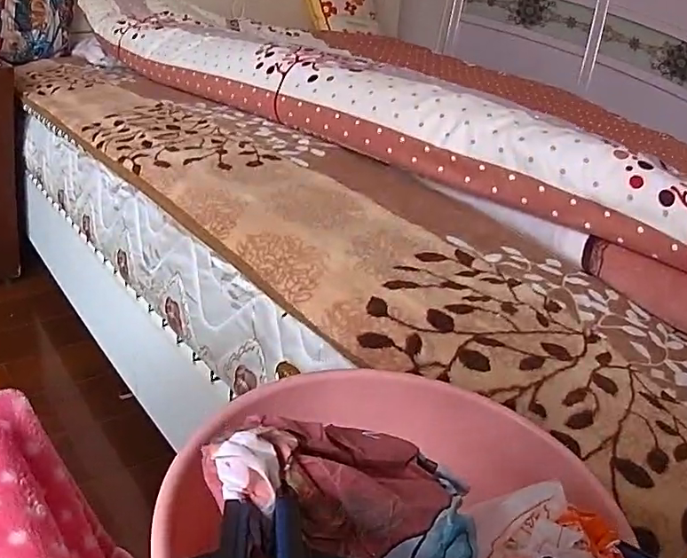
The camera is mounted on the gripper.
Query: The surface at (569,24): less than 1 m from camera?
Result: no
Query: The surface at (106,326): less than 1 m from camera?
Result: yes
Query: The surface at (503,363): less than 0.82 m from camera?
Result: yes
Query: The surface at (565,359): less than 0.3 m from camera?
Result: no
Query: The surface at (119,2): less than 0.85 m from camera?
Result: no
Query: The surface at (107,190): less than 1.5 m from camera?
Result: yes
